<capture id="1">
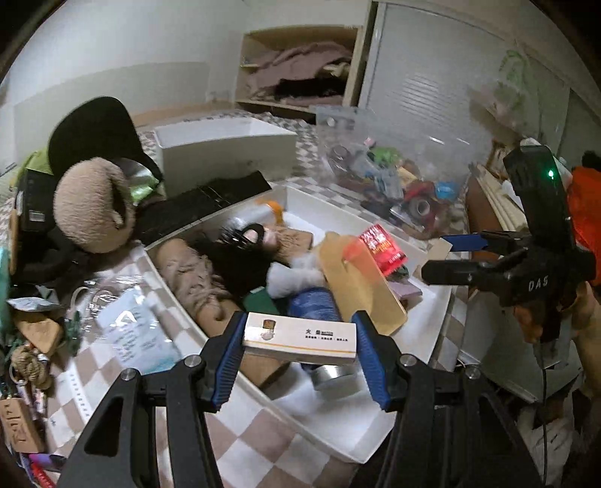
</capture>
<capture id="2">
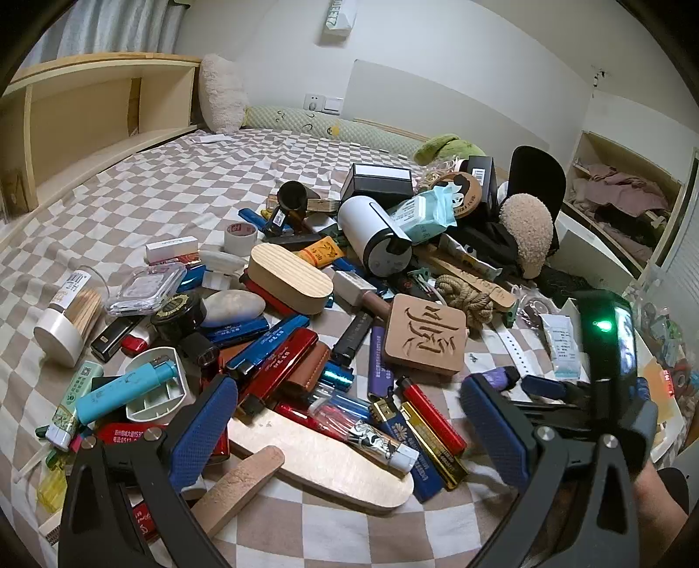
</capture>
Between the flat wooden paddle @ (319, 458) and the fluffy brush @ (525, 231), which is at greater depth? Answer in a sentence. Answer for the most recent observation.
The fluffy brush, it's more distant.
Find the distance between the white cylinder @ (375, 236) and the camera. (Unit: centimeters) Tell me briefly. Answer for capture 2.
29.5 cm or so.
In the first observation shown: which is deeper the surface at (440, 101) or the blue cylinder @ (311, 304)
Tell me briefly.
Probably the surface at (440, 101).
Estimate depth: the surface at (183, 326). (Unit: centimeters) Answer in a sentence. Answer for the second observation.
The depth is 17.1 cm.
